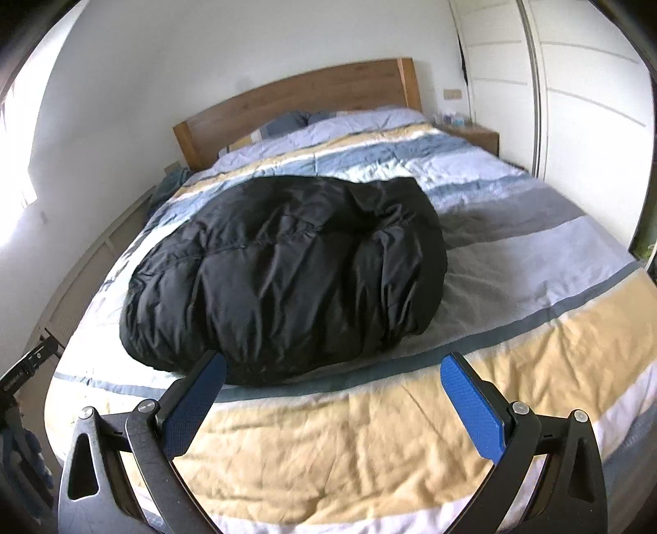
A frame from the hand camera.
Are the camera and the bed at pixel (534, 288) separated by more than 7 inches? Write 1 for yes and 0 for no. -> 1
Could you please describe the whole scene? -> A bed with a wooden headboard and striped bedding in blue, grey, white and yellow stands in a room with white walls. A puffy black fabric item lies on the bed, and there is a wooden nightstand beside it near white panelled doors. The two jaws of a gripper with blue pads reach in from the bottom of the view.
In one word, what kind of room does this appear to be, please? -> Bedroom
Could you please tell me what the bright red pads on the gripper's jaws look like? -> The pads on the gripper's jaws are actually blue, not red.
